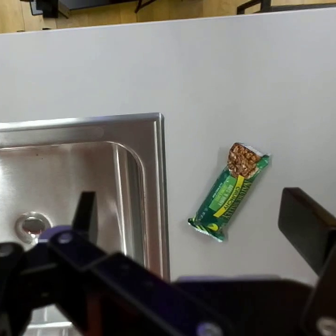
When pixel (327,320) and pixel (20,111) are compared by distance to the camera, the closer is pixel (327,320).
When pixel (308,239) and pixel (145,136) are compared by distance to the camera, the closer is pixel (308,239).
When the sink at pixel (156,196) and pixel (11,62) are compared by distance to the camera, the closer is pixel (11,62).
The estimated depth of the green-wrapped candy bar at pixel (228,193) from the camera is 46 cm.
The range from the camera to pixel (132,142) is 46 cm.
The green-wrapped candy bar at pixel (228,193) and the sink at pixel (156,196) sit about 10 cm from each other.
